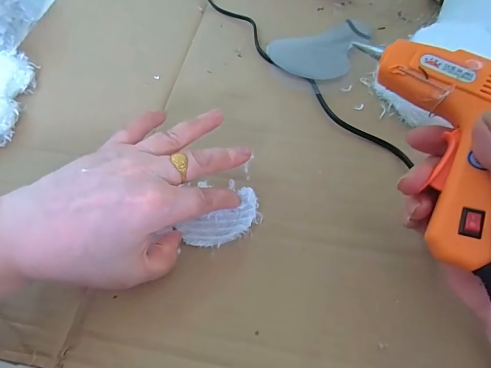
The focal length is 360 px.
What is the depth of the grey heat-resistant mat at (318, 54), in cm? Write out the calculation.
Opposite edges: (268, 56), (370, 30)
Actual size: about 10.9 cm
Apparent size = sqrt((370 - 268)^2 + (56 - 30)^2) = 105 px
Distance = focal length * actual size / apparent size = 360 * 10.9 / 105 = 37.4 cm
